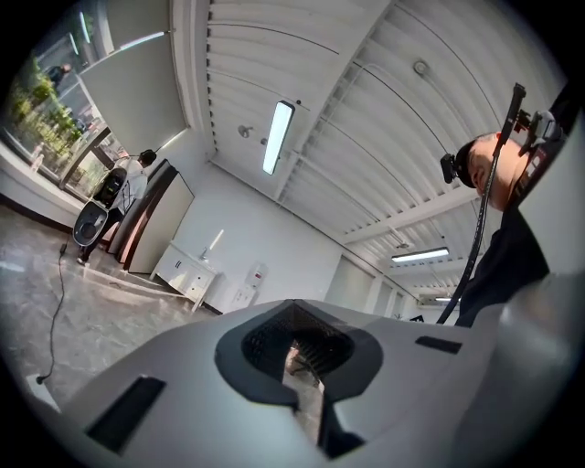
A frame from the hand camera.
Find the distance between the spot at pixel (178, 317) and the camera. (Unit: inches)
57 inches
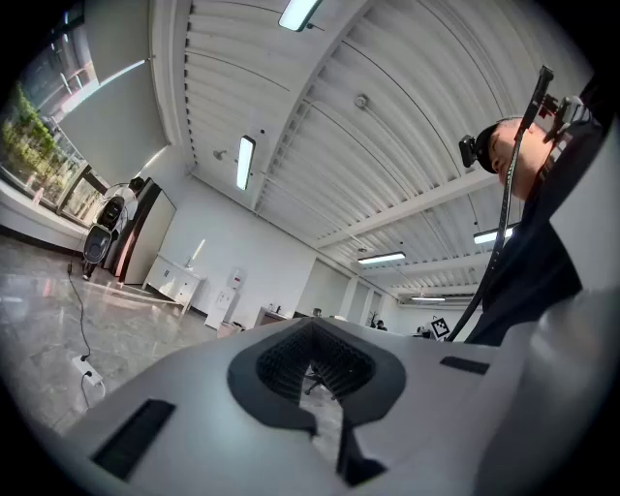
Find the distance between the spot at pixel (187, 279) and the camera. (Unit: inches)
93 inches
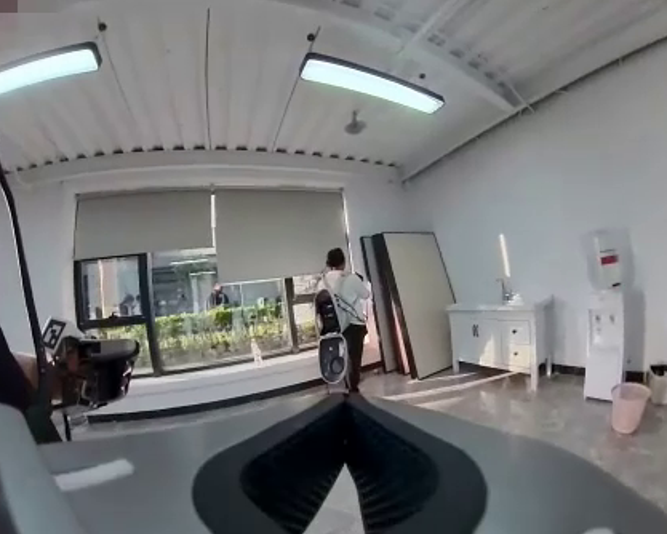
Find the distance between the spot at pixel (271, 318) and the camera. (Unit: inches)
123 inches
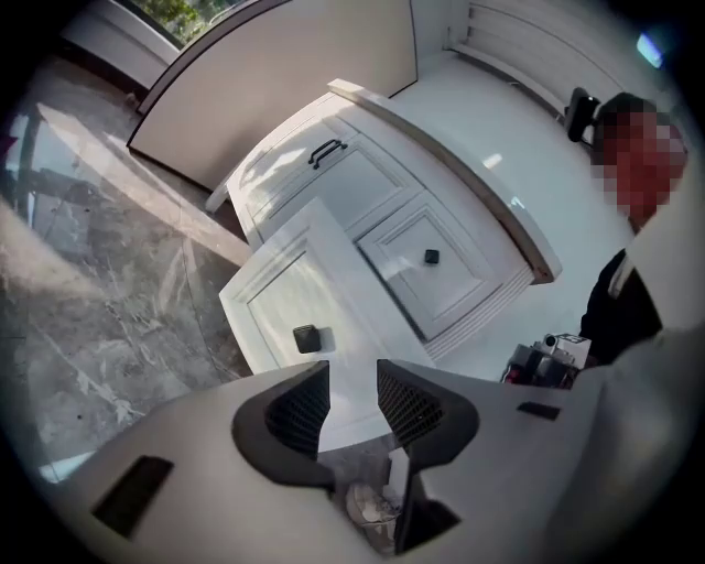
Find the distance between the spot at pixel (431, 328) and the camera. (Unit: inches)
14 inches
